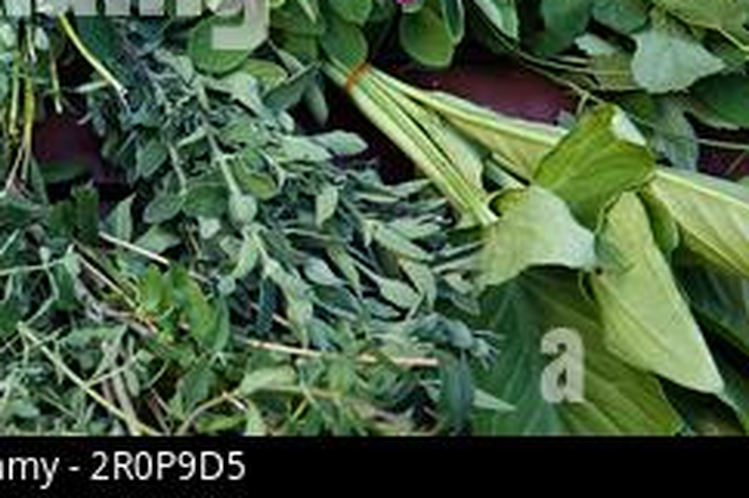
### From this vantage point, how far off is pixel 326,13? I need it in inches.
46.1 in

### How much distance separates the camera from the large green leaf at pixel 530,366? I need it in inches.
42.4 in

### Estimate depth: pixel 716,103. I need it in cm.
120.3 cm

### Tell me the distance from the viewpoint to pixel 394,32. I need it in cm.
121.9 cm

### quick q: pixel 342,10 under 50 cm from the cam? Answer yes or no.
no

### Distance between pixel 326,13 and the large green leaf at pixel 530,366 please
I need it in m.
0.245 m

